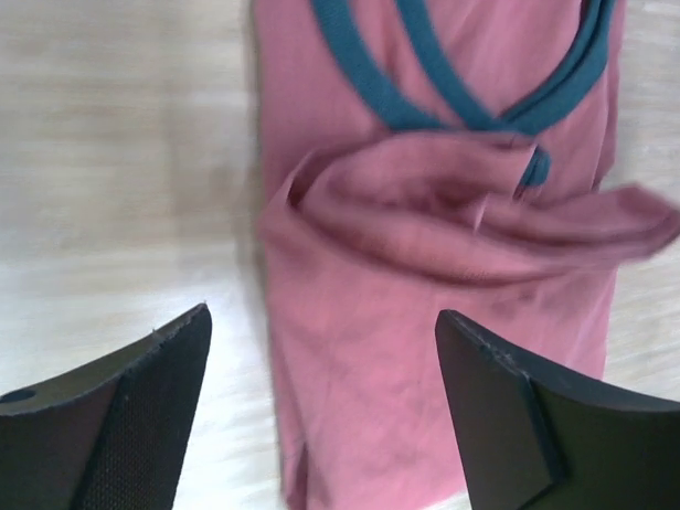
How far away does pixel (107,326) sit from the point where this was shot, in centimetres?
18.4 cm
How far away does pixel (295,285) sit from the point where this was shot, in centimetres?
20.2 cm
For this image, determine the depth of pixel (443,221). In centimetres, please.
20.8 cm
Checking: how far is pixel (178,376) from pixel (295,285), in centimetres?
9.3 cm
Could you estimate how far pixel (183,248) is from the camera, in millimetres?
189 mm
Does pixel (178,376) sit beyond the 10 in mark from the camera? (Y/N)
N
